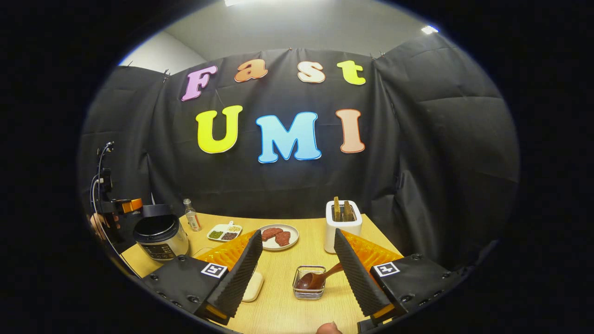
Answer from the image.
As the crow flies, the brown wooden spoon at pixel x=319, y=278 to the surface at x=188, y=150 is 104 cm.
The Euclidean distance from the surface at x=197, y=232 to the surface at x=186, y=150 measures 60 cm.
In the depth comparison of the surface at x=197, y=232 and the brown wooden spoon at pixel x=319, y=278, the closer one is the brown wooden spoon at pixel x=319, y=278.
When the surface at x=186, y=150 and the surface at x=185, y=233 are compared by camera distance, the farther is the surface at x=186, y=150.
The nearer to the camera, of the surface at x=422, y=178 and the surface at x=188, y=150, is the surface at x=422, y=178.
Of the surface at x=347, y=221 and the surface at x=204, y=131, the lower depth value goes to the surface at x=347, y=221.
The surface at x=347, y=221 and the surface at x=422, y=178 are 59 cm apart.
